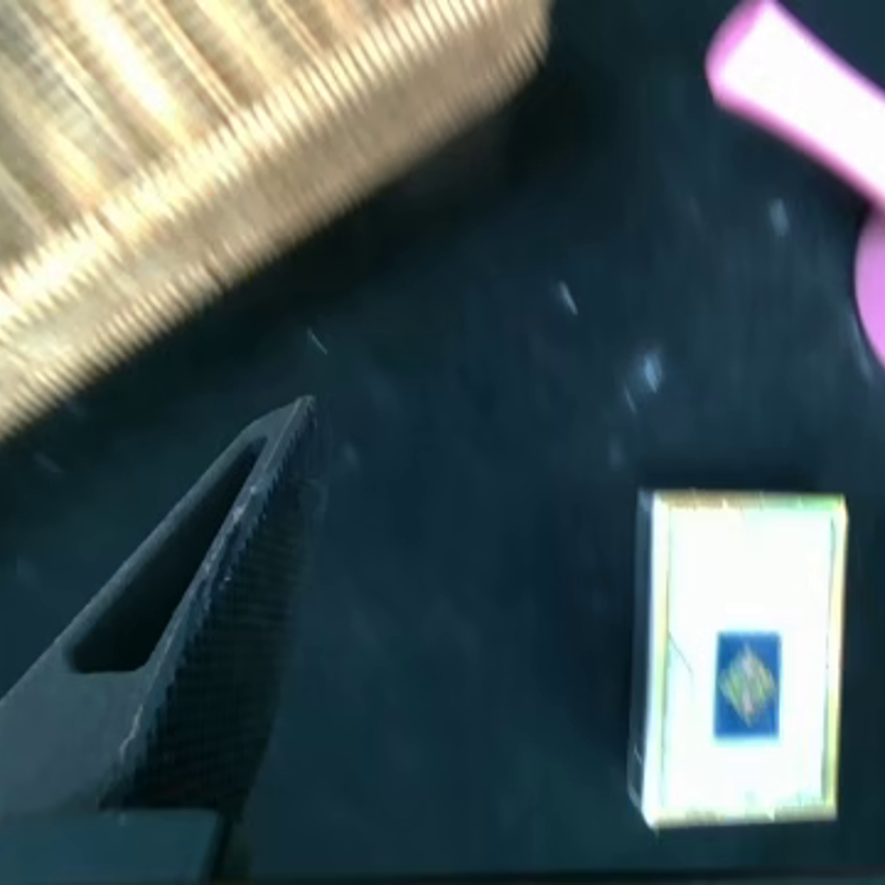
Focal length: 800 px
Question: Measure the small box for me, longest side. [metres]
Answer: ~0.098m

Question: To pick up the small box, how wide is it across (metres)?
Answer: ~0.062m

